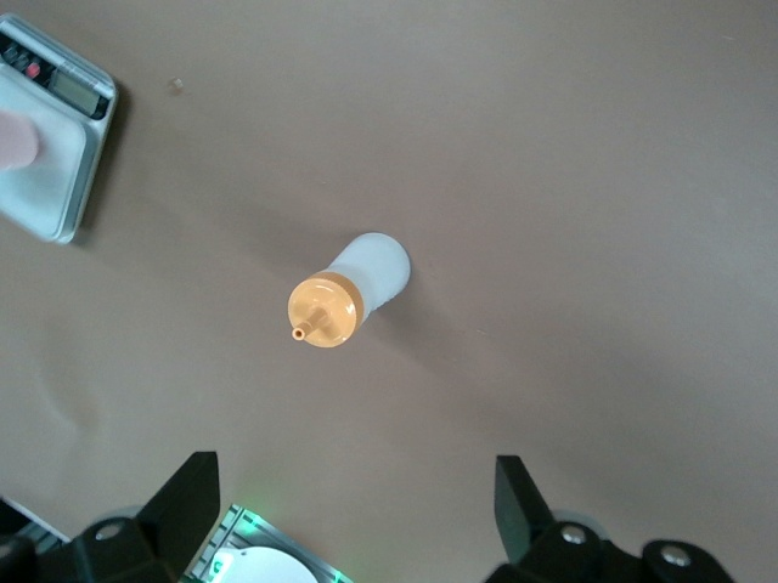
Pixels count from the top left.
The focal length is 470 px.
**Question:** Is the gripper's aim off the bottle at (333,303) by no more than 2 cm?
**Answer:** No.

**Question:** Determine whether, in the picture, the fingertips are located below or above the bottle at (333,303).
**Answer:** Below.

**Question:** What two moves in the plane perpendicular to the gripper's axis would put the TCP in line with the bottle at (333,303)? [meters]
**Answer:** Left: 0.029 m / up: 0.033 m.

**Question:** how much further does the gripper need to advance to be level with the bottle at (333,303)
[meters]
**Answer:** 0.174 m.

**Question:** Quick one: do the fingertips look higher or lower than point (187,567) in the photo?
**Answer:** Higher.

